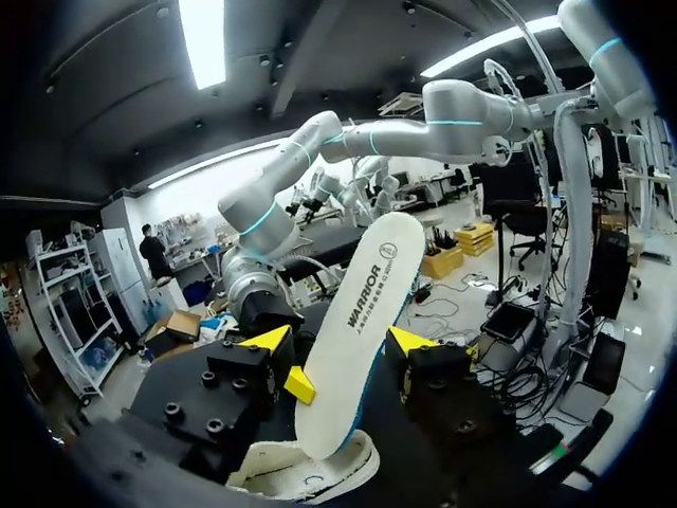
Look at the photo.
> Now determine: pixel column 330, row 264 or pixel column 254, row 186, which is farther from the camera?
pixel column 330, row 264
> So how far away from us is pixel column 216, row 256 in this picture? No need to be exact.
3.9 metres
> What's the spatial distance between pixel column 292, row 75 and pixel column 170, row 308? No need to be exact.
4.0 metres
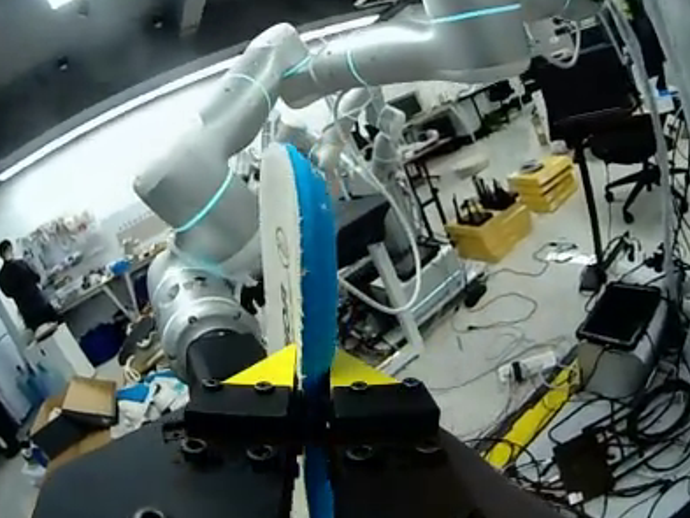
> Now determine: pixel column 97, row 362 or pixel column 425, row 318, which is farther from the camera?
pixel column 97, row 362
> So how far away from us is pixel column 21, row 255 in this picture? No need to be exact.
3.5 metres
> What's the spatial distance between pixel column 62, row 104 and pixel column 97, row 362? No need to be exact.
3.1 metres
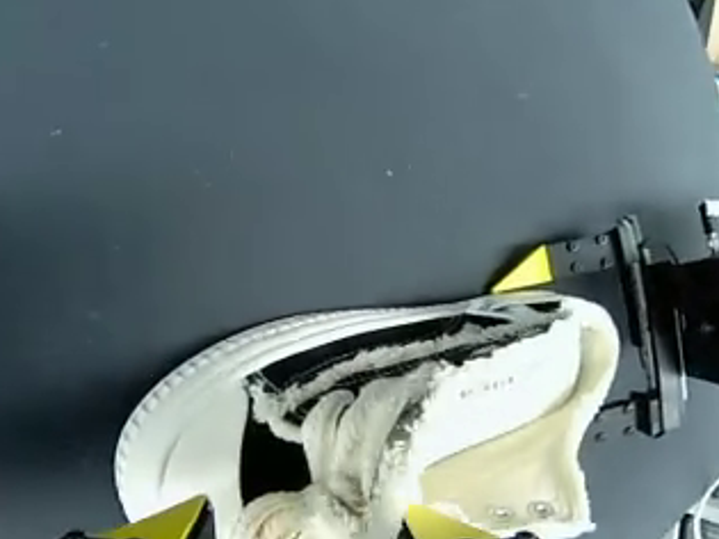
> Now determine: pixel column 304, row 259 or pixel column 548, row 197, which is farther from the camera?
pixel column 548, row 197
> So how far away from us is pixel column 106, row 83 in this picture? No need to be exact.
0.2 metres
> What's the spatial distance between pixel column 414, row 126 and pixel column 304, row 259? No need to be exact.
0.1 metres
